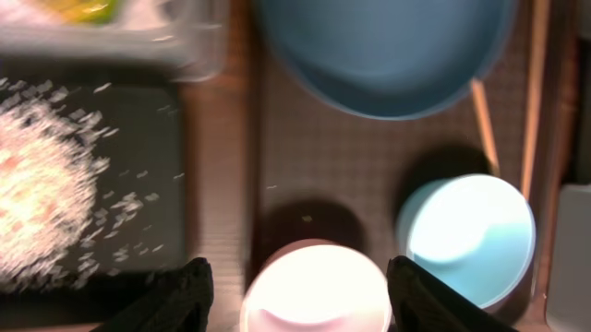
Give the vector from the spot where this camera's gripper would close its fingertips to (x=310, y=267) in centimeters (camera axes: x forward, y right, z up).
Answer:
(17.5, 1.2, -5.8)

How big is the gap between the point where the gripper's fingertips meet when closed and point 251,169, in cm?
17.4

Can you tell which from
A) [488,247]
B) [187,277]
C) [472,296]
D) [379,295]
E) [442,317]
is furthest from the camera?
[488,247]

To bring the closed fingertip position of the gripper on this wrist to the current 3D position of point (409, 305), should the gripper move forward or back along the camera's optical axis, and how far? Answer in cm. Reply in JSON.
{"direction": "back", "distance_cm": 1.9}

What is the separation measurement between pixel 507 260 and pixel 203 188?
28.1cm

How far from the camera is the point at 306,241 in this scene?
0.27 meters

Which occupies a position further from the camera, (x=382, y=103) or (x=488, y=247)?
(x=488, y=247)

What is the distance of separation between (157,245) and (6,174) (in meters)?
0.12

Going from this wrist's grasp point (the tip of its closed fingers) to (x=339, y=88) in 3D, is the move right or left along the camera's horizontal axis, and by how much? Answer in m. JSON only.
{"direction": "right", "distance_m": 0.035}

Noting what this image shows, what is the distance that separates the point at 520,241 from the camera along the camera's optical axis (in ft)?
0.88

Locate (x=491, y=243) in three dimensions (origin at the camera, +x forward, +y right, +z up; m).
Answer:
(0.289, 0.188, -0.074)

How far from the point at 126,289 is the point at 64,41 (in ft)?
0.65

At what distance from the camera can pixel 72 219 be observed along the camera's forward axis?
241mm

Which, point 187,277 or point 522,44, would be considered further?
point 522,44

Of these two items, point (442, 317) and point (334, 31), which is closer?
point (442, 317)

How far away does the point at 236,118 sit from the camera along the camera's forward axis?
0.842ft

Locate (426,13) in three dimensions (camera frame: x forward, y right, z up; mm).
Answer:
(267, 115, 138)

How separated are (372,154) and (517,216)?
13.8 centimetres

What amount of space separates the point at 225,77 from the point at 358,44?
0.391 feet

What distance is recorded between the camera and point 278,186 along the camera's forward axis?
267 mm

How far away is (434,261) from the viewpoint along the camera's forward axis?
0.30m

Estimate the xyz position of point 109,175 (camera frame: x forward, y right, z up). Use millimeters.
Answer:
(243, -154, -7)

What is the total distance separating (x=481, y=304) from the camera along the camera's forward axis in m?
0.26

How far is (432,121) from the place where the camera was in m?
0.28

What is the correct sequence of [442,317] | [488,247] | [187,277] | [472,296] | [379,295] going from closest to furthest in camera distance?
1. [442,317]
2. [187,277]
3. [379,295]
4. [472,296]
5. [488,247]

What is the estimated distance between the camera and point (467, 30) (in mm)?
250

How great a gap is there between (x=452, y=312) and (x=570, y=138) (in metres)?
0.36
